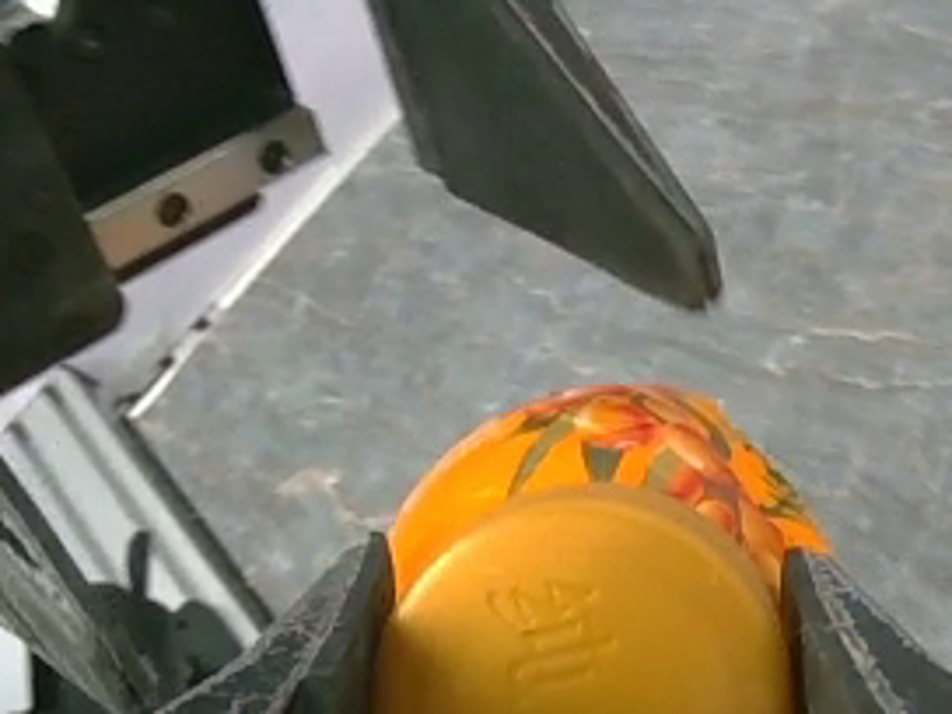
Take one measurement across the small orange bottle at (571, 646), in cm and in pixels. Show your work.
Real span ≈ 3.7 cm
Edges: (389, 631), (786, 665)
Apparent span = sqrt((786 - 389)^2 + (665 - 631)^2) = 398 px
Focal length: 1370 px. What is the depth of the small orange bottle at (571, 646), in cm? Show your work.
Depth = focal length * real span / apparent span = 1370 * 3.7 / 398 = 12.7 cm
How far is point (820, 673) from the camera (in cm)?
11.7
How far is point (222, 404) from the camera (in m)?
0.738
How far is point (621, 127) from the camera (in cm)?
18.8
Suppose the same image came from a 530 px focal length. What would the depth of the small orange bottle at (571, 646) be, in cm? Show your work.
Depth = focal length * real span / apparent span = 530 * 3.7 / 398 = 4.9 cm
